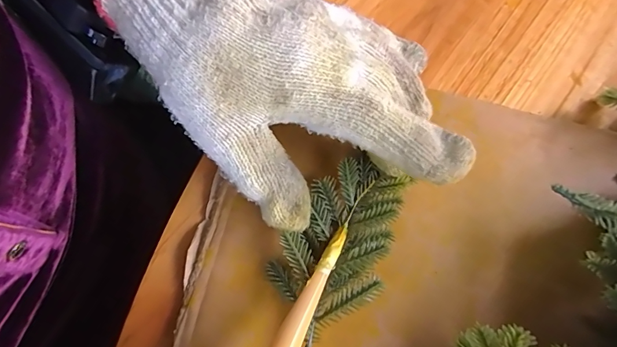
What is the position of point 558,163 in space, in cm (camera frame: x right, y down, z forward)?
(14.4, -0.5, 24.3)

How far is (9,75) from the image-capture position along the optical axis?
0.19 m

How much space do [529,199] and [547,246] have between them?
26 mm

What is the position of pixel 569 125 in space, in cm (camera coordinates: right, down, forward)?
(15.7, -2.9, 25.5)

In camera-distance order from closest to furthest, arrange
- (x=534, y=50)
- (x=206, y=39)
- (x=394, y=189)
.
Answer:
(x=206, y=39)
(x=394, y=189)
(x=534, y=50)

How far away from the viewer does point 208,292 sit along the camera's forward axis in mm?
194

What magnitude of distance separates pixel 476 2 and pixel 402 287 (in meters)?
0.21

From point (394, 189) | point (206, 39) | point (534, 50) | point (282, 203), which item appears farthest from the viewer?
point (534, 50)

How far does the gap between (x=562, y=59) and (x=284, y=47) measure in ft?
0.69

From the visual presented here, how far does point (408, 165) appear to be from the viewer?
18.2 centimetres

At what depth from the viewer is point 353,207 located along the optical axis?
0.21m

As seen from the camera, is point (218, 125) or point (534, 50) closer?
point (218, 125)

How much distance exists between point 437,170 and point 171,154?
0.991 ft

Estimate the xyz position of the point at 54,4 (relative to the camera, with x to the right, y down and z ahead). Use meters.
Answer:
(-0.126, -0.084, 0.197)

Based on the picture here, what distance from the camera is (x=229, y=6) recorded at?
16.8cm

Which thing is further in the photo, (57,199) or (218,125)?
(57,199)

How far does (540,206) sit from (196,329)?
0.20m

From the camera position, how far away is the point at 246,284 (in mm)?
197

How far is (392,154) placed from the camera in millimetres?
180

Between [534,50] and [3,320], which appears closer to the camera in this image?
[3,320]

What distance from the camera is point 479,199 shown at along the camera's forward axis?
228 mm

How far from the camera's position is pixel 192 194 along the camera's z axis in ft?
0.72

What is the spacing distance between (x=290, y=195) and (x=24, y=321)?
170mm
